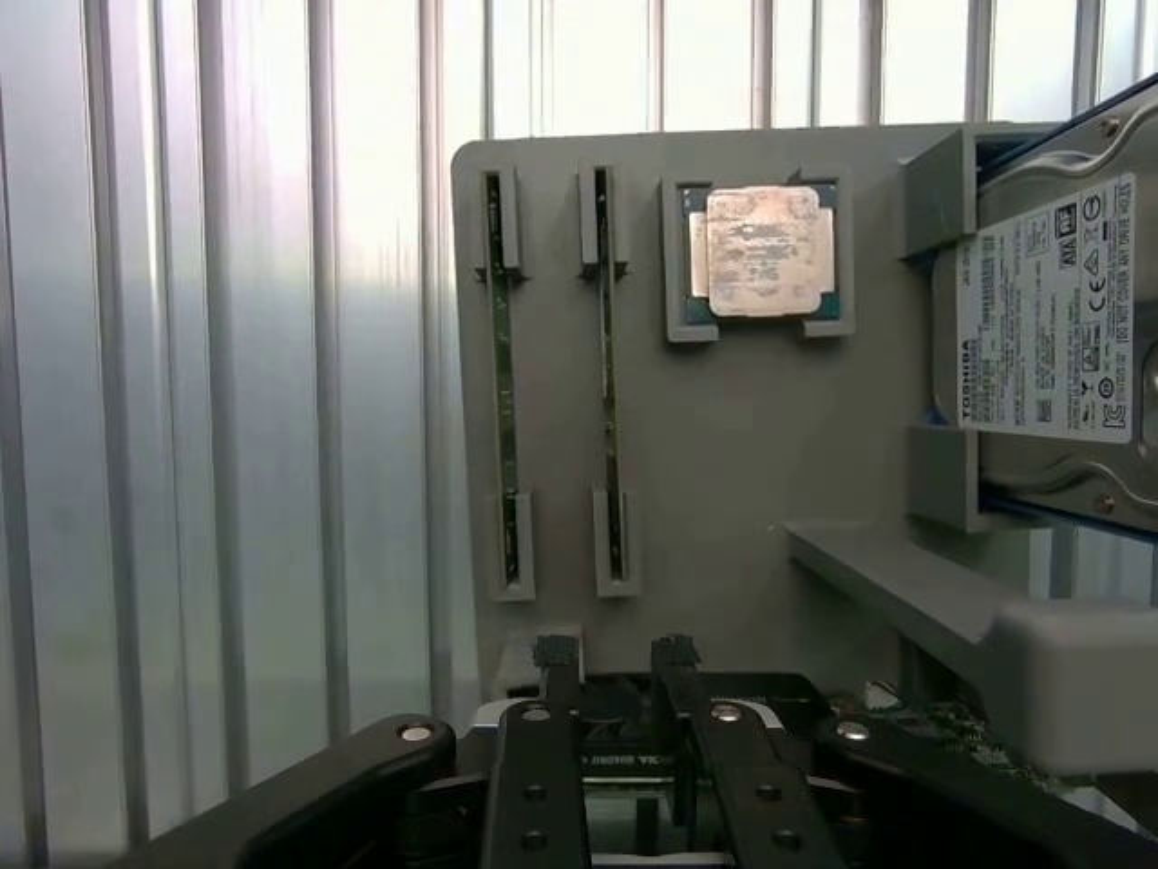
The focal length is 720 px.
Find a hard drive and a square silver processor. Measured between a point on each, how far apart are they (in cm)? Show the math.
Hard drive: at (1043, 297), depth ≈ 19.0 cm
Square silver processor: at (769, 234), depth ≈ 23.9 cm
Gap in the image plane ≈ 6.8 cm
Depth gap = 23.9 − 19.0 = 4.9 cm
Total distance = √(gap in the image plane² + depth gap²) = √(6.8² + 4.9²) = 8.4 cm
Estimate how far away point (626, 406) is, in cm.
25.6
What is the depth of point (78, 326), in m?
0.260
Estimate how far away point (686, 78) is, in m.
0.257
